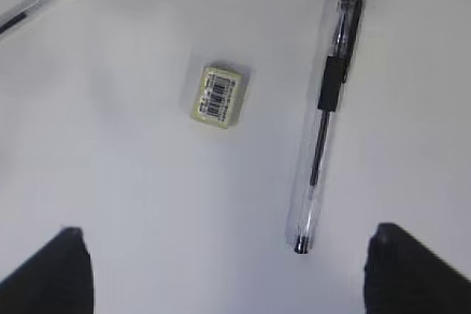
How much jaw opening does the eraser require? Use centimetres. 2.6
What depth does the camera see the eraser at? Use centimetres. 29.5
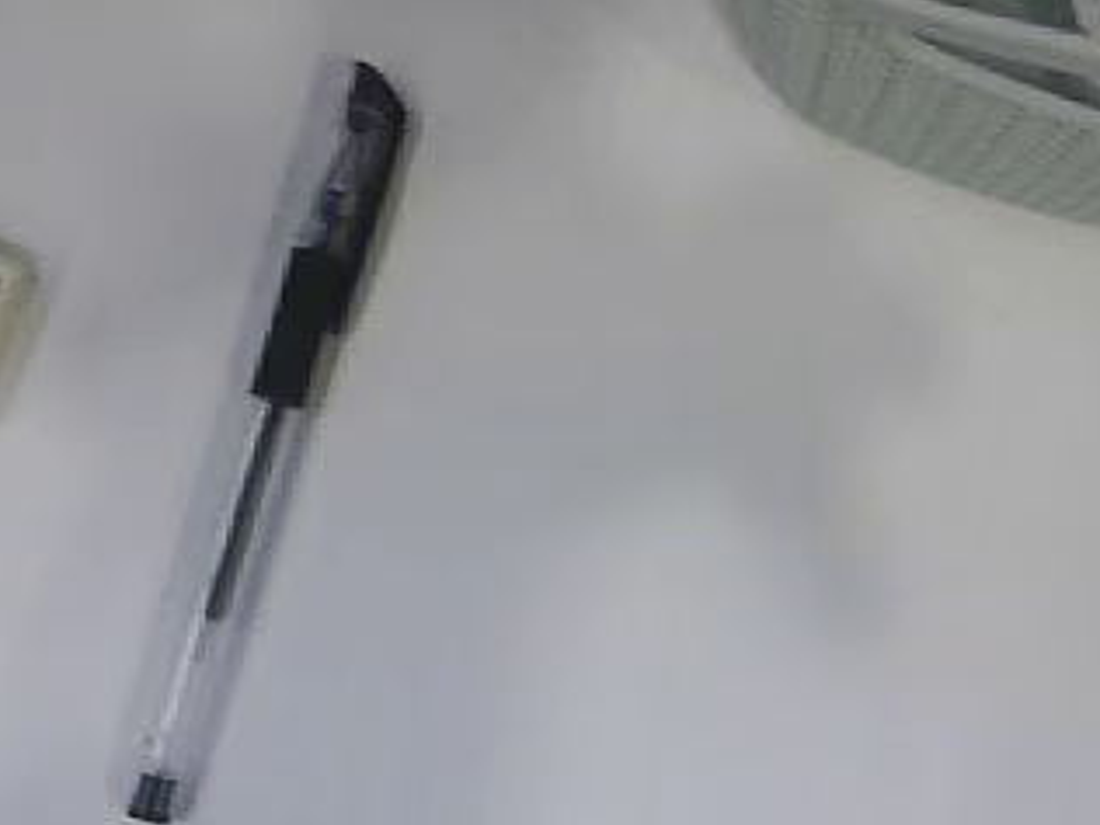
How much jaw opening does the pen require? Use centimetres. 1.7
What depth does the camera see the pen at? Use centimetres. 32.7
